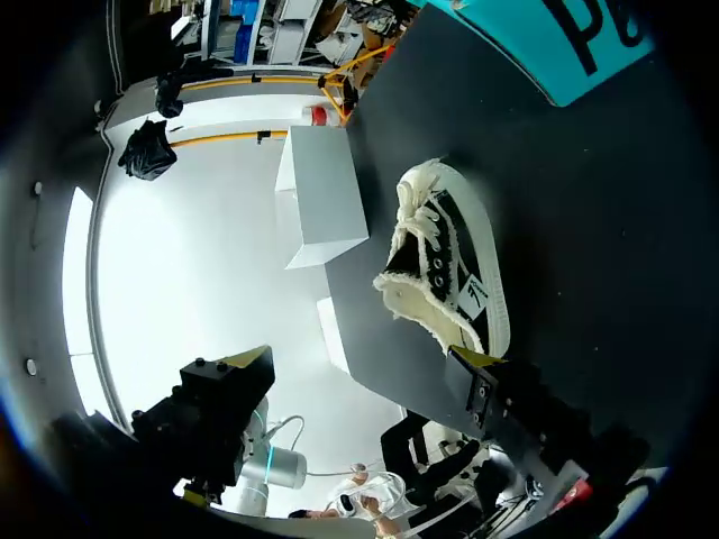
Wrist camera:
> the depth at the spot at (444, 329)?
about 0.26 metres
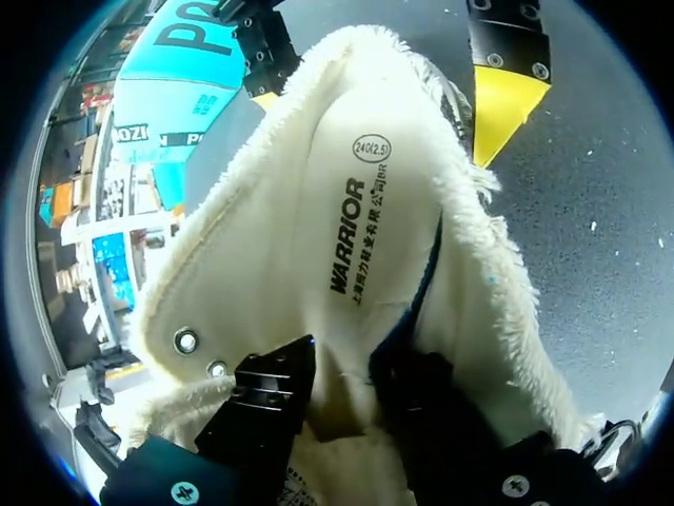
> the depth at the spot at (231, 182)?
about 0.07 metres
